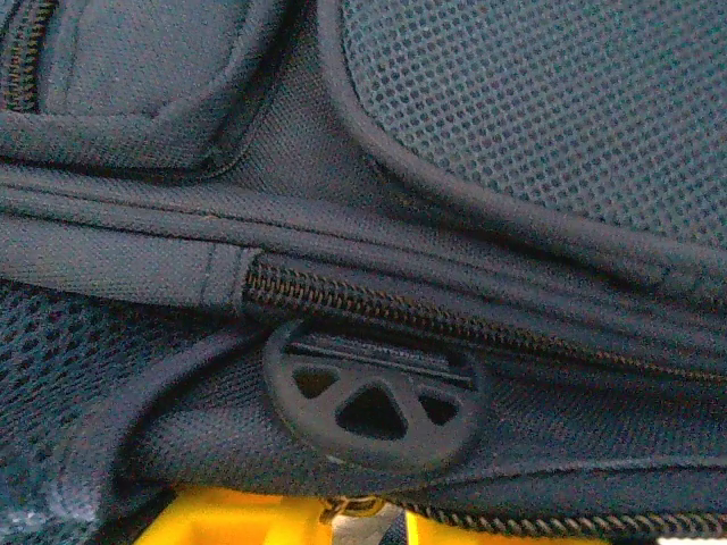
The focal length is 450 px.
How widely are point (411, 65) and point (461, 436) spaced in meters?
0.060

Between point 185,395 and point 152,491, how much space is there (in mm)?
13

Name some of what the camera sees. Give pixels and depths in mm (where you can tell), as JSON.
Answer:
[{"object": "round black plastic ring", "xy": [375, 397]}, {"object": "zipper", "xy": [454, 324], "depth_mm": 74}]

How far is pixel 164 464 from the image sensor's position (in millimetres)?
57

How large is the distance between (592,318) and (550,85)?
0.039 metres

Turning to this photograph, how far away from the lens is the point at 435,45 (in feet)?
0.247

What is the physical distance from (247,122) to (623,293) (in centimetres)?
8.3

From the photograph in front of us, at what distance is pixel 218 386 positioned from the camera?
6.7 cm

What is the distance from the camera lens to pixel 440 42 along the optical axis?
0.075 meters

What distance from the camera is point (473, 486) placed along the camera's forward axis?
5.4cm

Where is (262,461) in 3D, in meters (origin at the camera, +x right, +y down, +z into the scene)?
(-0.013, 0.024, 0.056)

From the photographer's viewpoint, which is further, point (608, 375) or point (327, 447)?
point (608, 375)

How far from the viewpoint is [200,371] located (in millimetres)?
68

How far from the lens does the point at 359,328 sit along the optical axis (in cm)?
7.6

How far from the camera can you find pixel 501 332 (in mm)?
73

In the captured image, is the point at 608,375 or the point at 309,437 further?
the point at 608,375

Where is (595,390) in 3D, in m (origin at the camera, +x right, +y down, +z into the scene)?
(0.039, 0.020, 0.074)
